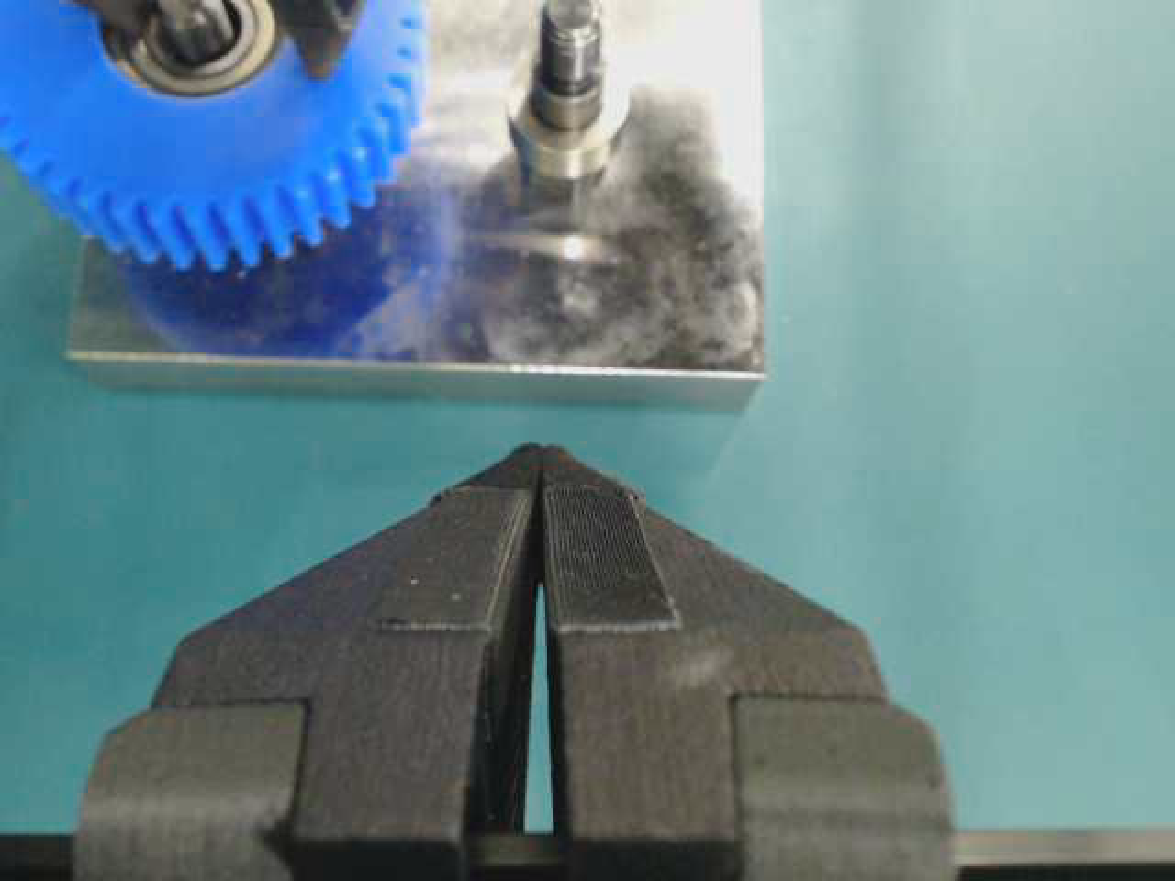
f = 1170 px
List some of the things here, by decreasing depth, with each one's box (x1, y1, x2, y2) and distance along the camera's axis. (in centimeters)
1. metal plate: [70, 0, 766, 406]; 25.4 cm
2. blue plastic gear: [0, 0, 426, 270]; 20.5 cm

